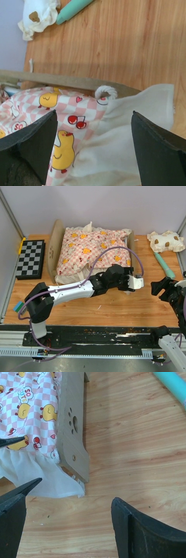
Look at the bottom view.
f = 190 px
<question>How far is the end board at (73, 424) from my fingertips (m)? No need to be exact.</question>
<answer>0.27 m</answer>
